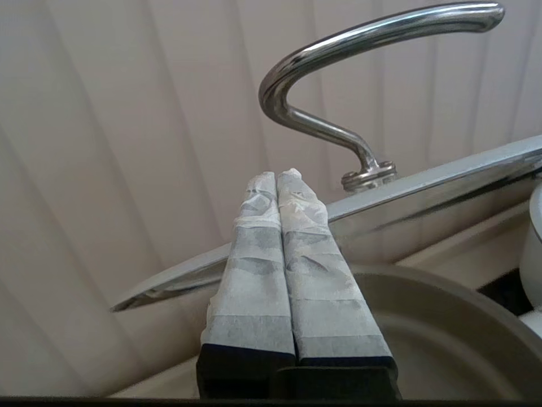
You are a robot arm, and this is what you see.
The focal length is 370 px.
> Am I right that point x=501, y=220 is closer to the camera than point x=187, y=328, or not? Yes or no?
no
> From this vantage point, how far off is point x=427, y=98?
About 443mm from the camera.
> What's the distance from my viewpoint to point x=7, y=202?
About 295mm.
